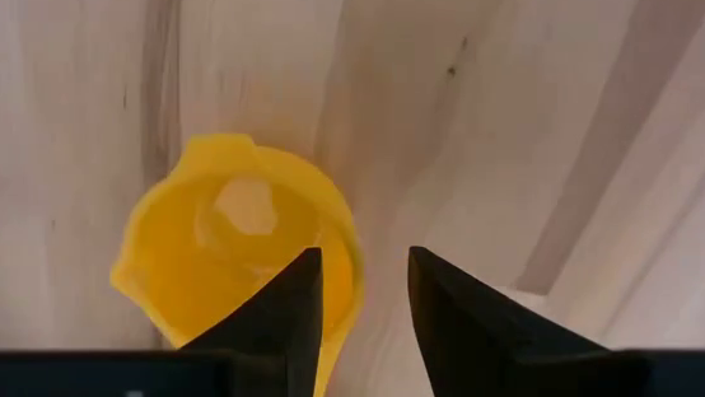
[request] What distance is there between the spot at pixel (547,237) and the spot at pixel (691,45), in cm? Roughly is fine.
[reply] 7 centimeters.
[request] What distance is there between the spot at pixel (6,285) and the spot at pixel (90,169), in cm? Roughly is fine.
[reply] 7 centimeters.
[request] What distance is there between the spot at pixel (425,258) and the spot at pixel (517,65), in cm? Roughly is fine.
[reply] 6 centimeters.
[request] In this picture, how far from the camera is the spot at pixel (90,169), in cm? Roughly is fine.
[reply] 13 centimeters.
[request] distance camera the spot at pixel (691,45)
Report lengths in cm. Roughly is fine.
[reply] 11 centimeters.
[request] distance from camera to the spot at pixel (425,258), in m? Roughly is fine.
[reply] 0.10 meters.
